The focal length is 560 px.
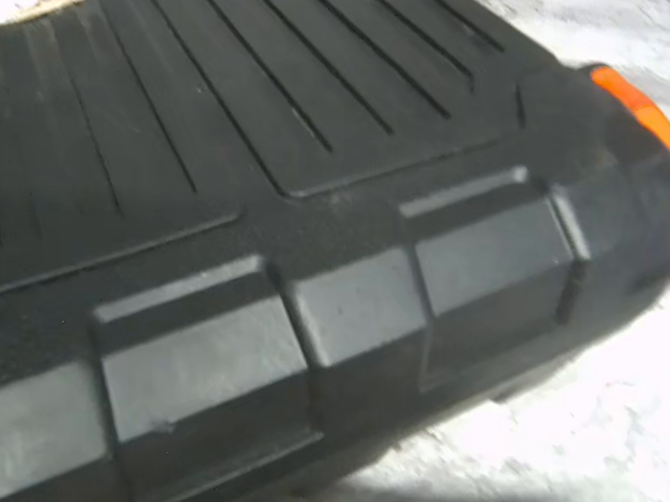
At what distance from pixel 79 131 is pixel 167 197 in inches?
1.27

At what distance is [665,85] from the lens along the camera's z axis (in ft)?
1.089

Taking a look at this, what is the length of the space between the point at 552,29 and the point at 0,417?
0.364 meters

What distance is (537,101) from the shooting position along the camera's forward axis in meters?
0.148

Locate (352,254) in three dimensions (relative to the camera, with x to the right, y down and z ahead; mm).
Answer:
(2, 0, 108)

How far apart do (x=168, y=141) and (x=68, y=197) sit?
1.05 inches

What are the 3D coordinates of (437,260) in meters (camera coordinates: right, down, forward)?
(0.019, 0.002, 0.112)

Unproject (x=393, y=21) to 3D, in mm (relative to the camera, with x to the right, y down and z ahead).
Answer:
(16, -64, 172)

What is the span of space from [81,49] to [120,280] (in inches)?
3.29

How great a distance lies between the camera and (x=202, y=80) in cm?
14.4

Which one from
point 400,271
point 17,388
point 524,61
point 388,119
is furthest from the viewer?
point 524,61

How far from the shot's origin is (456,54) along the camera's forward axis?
0.528 feet

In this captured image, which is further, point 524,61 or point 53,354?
point 524,61

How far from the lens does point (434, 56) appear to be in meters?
0.160

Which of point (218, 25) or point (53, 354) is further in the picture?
point (218, 25)

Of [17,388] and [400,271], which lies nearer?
[17,388]

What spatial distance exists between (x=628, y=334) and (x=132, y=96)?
18.1 centimetres

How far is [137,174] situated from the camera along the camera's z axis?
0.117 metres

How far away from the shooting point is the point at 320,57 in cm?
15.6

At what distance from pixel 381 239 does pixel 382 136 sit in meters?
0.031

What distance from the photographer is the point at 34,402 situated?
3.23 inches

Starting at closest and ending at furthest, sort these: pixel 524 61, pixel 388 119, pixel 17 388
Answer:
pixel 17 388, pixel 388 119, pixel 524 61

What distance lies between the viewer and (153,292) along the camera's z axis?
0.317 ft
